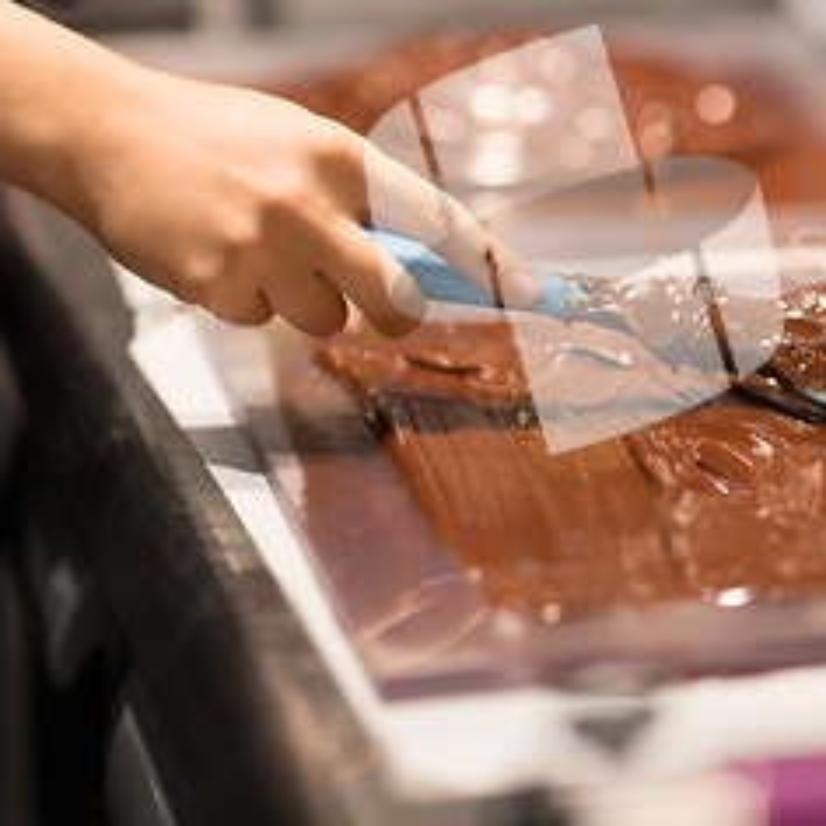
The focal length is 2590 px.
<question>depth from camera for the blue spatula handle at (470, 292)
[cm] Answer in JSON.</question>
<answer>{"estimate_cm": 81.7}</answer>
